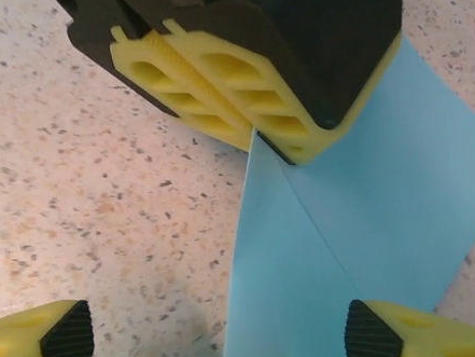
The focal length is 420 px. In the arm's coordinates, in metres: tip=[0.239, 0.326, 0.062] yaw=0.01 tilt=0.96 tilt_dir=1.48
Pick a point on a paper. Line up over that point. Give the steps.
Paper: pixel (383, 194)
Going straight down, the gripper lands at: (196, 344)
Gap right in the picture ~ 0.074 m
Gap up in the picture ~ 0.055 m
Picture right, in the arm's axes = (cos(yaw), sin(yaw)) = (cos(0.01), sin(0.01)) = (1.000, 0.010)
Picture up, in the arm's axes = (-sin(yaw), cos(yaw)) = (-0.010, 1.000)
Move = gap right * picture right + gap up * picture up = 0.074 * (1.000, 0.010) + 0.055 * (-0.010, 1.000) = (0.073, 0.056) m
Goal = tip + move = (0.239, 0.326) + (0.073, 0.056) = (0.312, 0.382) m
Distance to move = sqrt(0.073**2 + 0.056**2) = 0.092 m
Lined up to begin with (within 0.02 m)? 0.092 >= 0.02, so no
